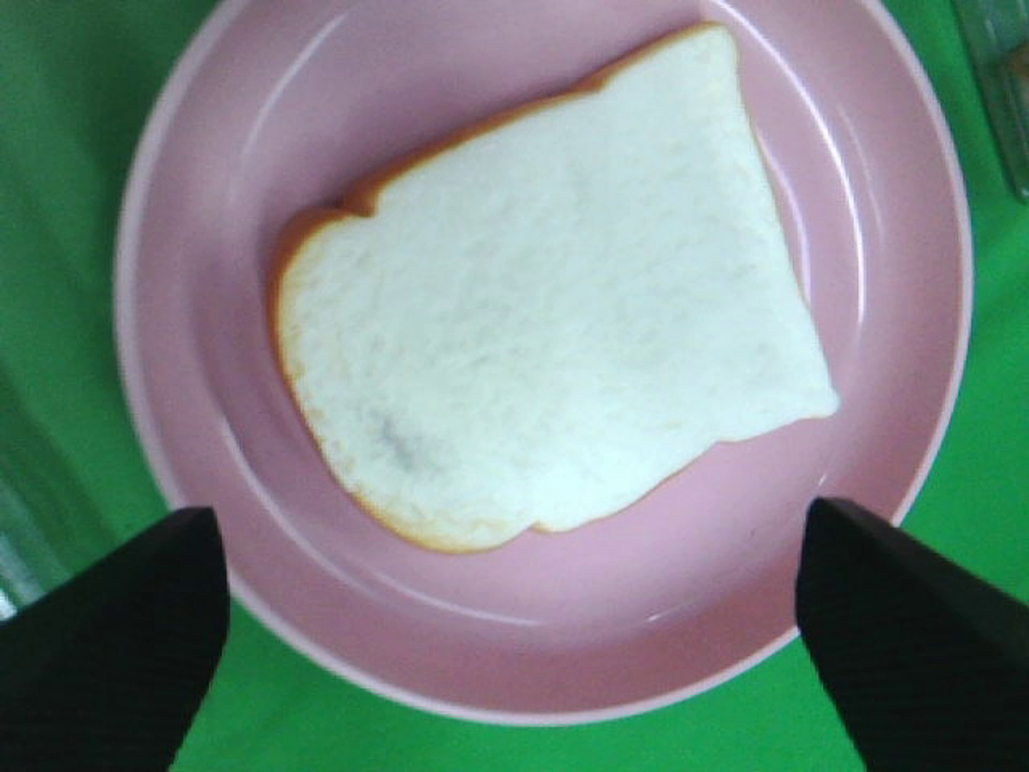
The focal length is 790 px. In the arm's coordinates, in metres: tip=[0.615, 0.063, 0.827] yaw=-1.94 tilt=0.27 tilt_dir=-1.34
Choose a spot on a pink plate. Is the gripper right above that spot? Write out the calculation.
Pink plate: pixel (631, 611)
Spot straight below the gripper: (438, 423)
Gap right in the picture ~ 0.057 m
Gap up in the picture ~ -0.062 m
Picture right, in the arm's axes = (cos(yaw), sin(yaw)) = (cos(-1.94), sin(-1.94)) = (-0.361, -0.933)
Picture up, in the arm's axes = (-sin(yaw), cos(yaw)) = (0.933, -0.361)
Move = gap right * picture right + gap up * picture up = 0.057 * (-0.361, -0.933) + (-0.062) * (0.933, -0.361) = (-0.078, -0.031) m
Goal = tip + move = (0.615, 0.063) + (-0.078, -0.031) = (0.537, 0.032) m
Length of the move = sqrt((-0.078)**2 + (-0.031)**2) = 0.084 m
Lined up (within 0.02 m)? 0.084 >= 0.02, so no
